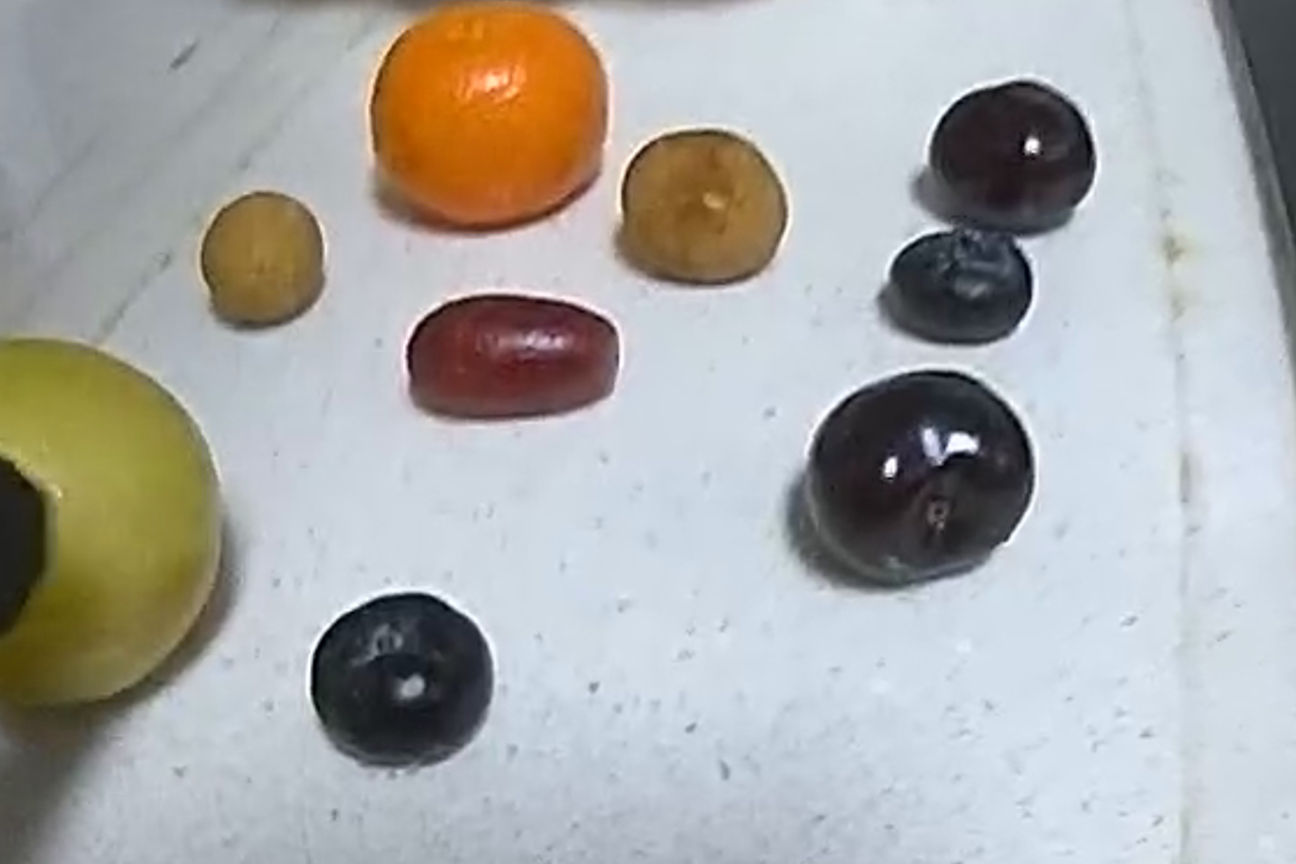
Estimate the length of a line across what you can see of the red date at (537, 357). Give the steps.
Real size ≈ 3.3 cm
Edges: (404, 357), (620, 357)
Size in the image = 620 − 404 = 216 px
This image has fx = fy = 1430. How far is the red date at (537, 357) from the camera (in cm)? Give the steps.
Depth = focal length × real size / size in the image = 1430 × 3.3 / 216 = 21.8 cm
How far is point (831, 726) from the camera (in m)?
0.173
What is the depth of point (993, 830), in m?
0.161
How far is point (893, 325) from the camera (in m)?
0.230
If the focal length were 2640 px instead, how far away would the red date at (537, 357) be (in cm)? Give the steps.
Depth = focal length × real size / size in the image = 2640 × 3.3 / 216 = 40.3 cm
